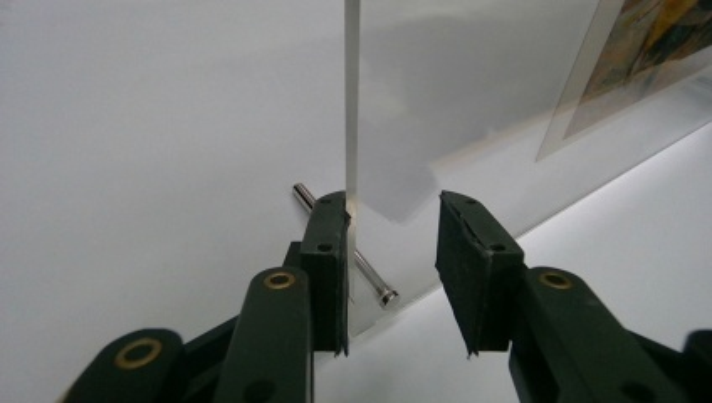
**Which object lies further away from the lens, the surface at (155, 24) or the surface at (633, 103)? Reply in plain English.**
When the surface at (155, 24) and the surface at (633, 103) are compared by camera distance, the farther is the surface at (155, 24).

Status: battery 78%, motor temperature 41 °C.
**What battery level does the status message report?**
78%

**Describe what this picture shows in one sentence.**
Two dark gripper fingers are on either side of the edge of a clear panel, with a shiny metal rod near the left finger and part of a colourful picture at the top right, all against a pale background.

**Of the metal pin seen at (370, 272) and the surface at (694, 204), which one is farther from the camera? Reply in plain English.**
For the surface at (694, 204) versus the metal pin seen at (370, 272), the deeper object is the surface at (694, 204).

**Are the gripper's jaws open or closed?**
Open

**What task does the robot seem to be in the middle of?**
Gripping or releasing a clear panel

